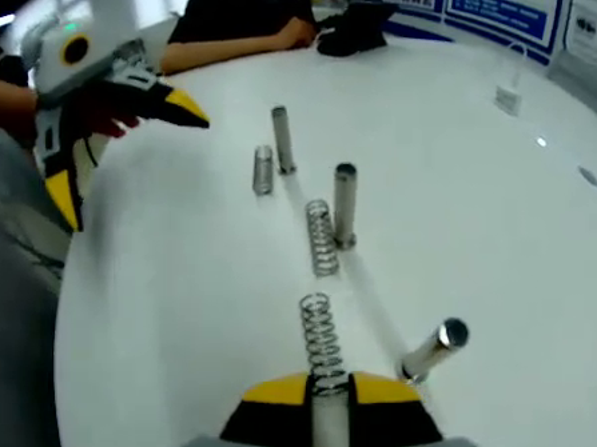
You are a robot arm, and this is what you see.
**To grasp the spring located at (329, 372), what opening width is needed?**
about 0.7 in

